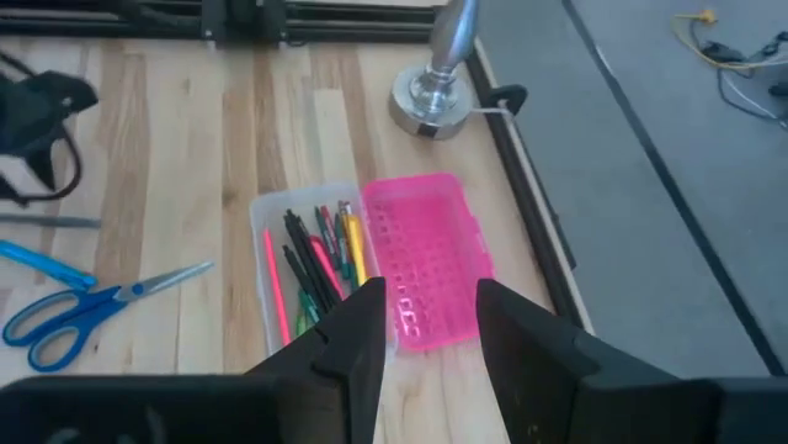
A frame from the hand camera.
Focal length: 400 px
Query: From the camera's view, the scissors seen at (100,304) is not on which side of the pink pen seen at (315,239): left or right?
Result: right
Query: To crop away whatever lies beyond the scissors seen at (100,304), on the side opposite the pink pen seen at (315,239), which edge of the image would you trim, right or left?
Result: left
